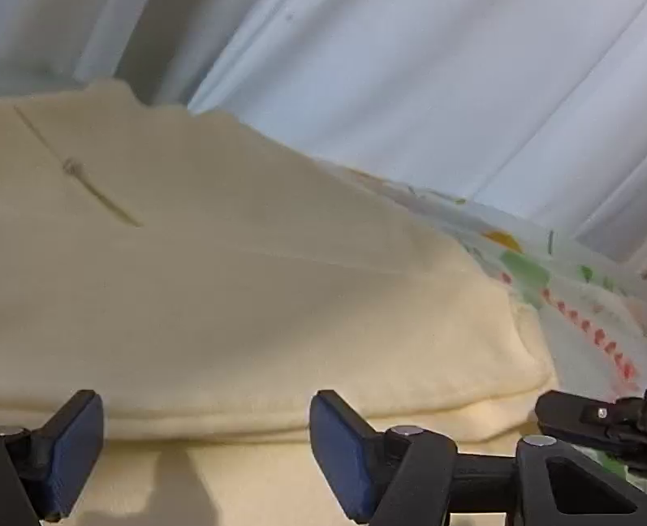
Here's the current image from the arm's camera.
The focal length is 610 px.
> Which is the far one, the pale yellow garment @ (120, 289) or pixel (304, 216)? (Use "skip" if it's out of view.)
Pixel (304, 216)
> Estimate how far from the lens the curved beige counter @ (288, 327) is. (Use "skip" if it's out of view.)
skip
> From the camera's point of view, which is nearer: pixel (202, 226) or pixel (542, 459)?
Pixel (542, 459)
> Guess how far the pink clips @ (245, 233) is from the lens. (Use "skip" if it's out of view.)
skip
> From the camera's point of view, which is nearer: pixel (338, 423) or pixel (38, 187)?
Pixel (338, 423)
